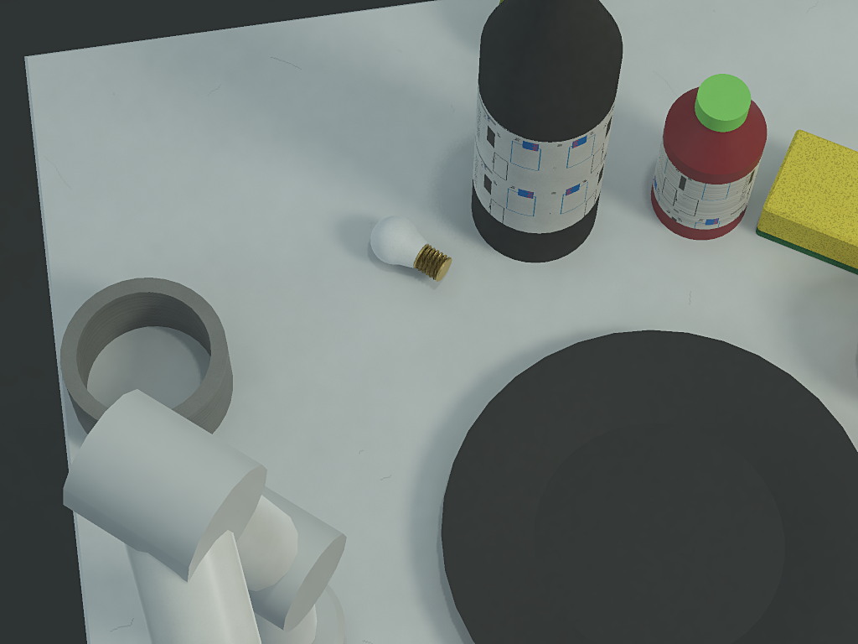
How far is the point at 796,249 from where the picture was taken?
4.510ft

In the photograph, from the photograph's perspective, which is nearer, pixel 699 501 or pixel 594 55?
pixel 594 55

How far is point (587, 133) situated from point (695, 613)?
275 millimetres

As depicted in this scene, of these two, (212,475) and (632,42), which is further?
(632,42)

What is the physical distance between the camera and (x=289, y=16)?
244.8 cm

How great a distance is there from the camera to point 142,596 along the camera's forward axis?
3.008ft

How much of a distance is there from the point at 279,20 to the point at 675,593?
1289 millimetres

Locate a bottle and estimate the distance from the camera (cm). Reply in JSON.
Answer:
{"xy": [708, 158], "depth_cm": 129.8}

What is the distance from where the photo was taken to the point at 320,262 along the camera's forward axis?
1.371 meters

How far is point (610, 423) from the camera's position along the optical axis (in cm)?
132.5

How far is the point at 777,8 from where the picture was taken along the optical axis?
1.446 m

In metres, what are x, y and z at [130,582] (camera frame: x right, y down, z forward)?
(-0.168, 0.146, 1.289)

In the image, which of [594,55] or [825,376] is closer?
[594,55]

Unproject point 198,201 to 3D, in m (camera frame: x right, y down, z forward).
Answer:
(-0.139, -0.073, 1.387)

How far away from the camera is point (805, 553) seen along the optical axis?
4.235 ft

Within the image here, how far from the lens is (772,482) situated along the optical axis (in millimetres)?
1311

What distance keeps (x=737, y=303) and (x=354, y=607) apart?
294 millimetres

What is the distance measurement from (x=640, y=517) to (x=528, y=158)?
21.7 cm
